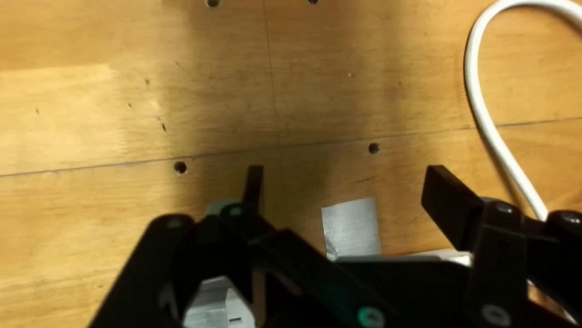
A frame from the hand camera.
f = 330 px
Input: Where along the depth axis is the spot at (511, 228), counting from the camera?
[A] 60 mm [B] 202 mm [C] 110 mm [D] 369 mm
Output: [C]
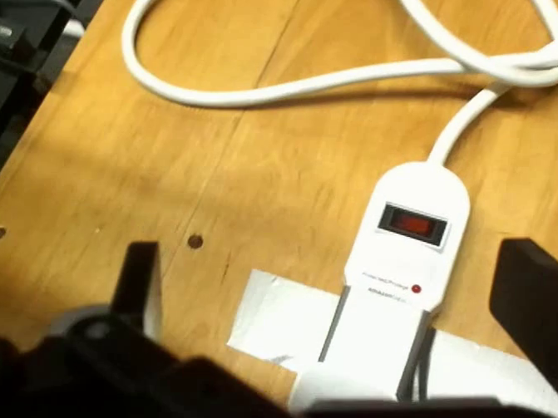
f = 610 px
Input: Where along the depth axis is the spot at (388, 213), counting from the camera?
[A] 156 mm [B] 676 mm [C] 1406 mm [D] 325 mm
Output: [D]
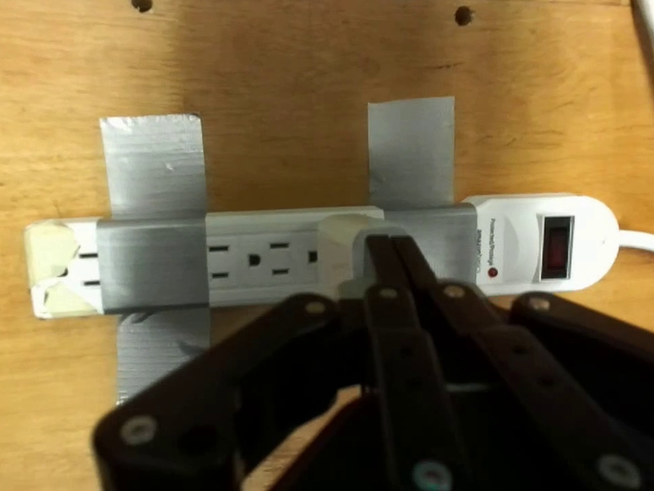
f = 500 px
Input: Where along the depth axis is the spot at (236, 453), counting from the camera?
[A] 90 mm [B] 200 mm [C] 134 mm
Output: [A]
